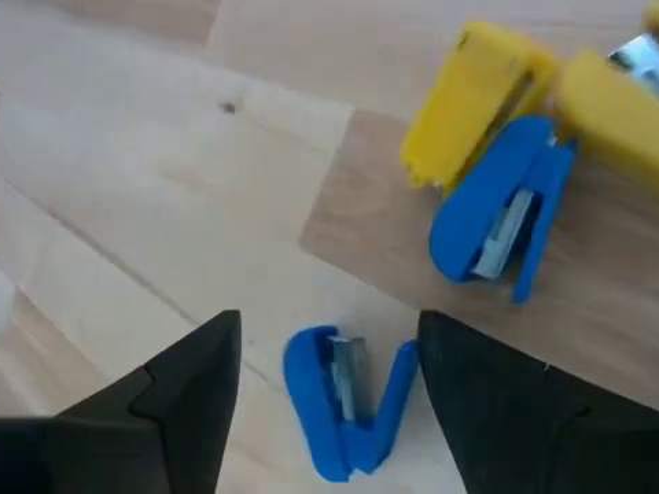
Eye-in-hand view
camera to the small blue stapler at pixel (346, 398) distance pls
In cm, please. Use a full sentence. Looking through the camera, the small blue stapler at pixel (346, 398) is about 12.0 cm away.
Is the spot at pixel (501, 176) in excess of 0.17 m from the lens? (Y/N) N
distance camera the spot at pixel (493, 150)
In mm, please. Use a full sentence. The spot at pixel (493, 150) lies at roughly 101 mm from the camera.
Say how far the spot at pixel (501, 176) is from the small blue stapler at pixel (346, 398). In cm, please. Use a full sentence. The segment joining the spot at pixel (501, 176) and the small blue stapler at pixel (346, 398) has a length of 6.8 cm.
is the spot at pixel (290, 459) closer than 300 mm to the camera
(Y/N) Y
